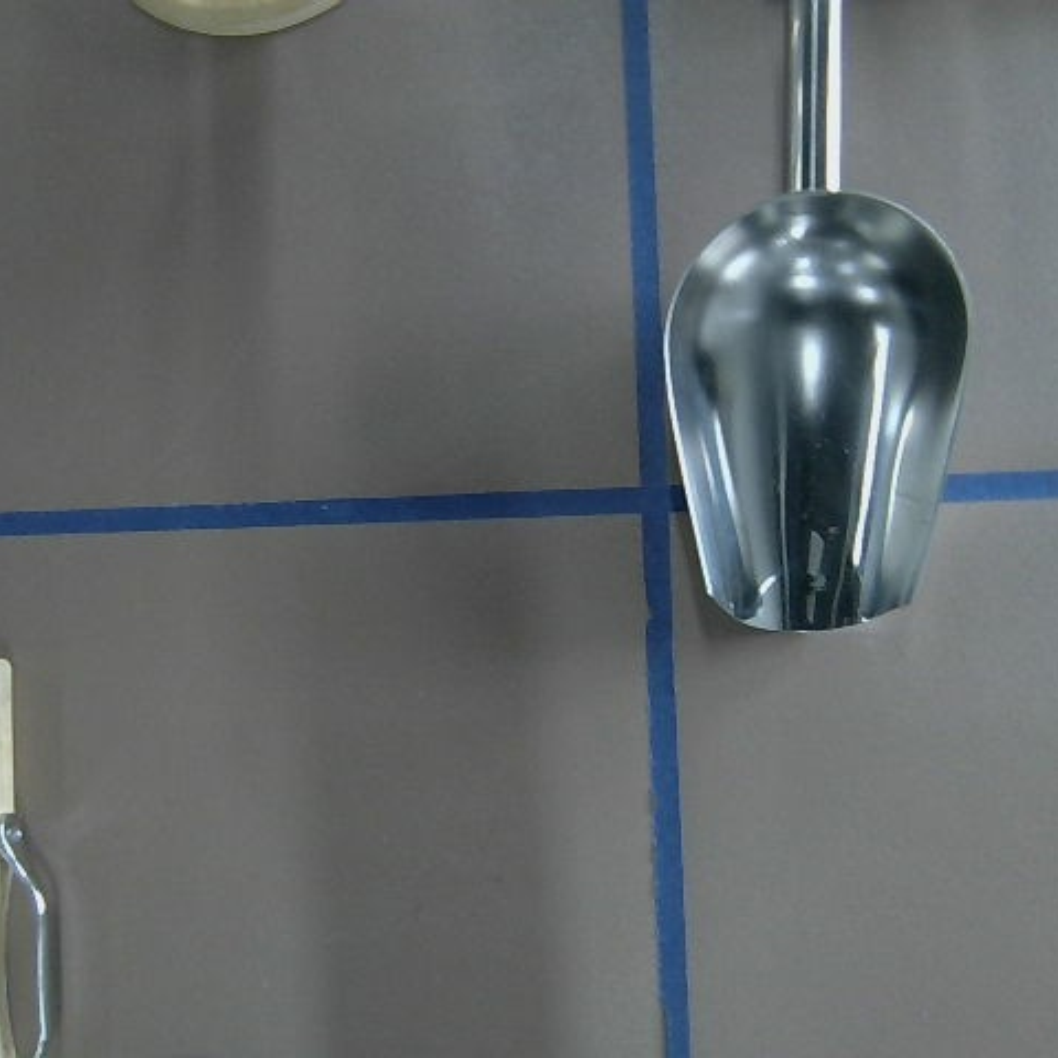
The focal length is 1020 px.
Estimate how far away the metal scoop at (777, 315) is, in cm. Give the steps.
True size ≈ 9.4 cm
Endpoints: (671, 315), (966, 315)
Size in pixels = 966 - 671 = 295 px
Distance = focal length * true size / size in pixels = 1020 * 9.4 / 295 = 32.5 cm
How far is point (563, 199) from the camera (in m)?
0.399
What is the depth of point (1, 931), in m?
0.399
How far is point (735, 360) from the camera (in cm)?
35.5
